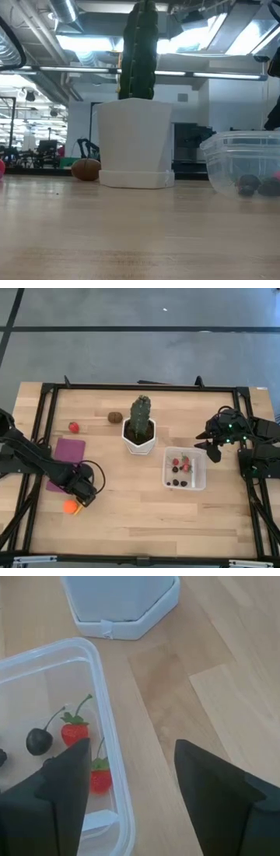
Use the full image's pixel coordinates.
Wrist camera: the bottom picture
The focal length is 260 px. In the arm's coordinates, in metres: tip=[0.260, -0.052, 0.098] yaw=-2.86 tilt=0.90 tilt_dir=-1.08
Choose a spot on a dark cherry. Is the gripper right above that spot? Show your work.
Dark cherry: pixel (39, 742)
Going straight down, the gripper lands at: (157, 804)
Offset right in the image ≈ -0.094 m
Offset up in the image ≈ 0.051 m
Image right, in the arm's axes = (cos(yaw), sin(yaw)) = (cos(-2.86), sin(-2.86)) = (-0.961, -0.278)
Image up, in the arm's axes = (-sin(yaw), cos(yaw)) = (0.278, -0.961)
Move = offset right × image right + offset up × image up = -0.094 × (-0.961, -0.278) + 0.051 × (0.278, -0.961) = (0.105, -0.023) m
Goal = tip + move = (0.260, -0.052) + (0.105, -0.023) = (0.365, -0.075) m
Length of the move = √(0.105² + (-0.023)²) = 0.107 m
Lined up (within 0.02 m)? 0.107 ≥ 0.02, so no
